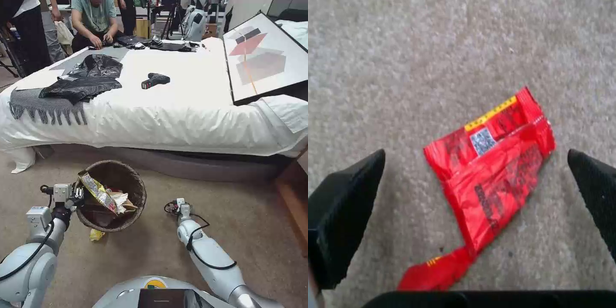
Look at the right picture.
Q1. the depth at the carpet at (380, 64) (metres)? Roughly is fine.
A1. ~0.15 m

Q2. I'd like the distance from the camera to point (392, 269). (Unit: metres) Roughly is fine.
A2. ~0.11 m

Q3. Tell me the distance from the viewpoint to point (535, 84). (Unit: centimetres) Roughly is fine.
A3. ~16 cm

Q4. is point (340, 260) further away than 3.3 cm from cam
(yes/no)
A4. Yes

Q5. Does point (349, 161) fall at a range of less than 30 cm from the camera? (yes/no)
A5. Yes

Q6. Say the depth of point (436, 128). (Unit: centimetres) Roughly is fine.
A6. ~14 cm

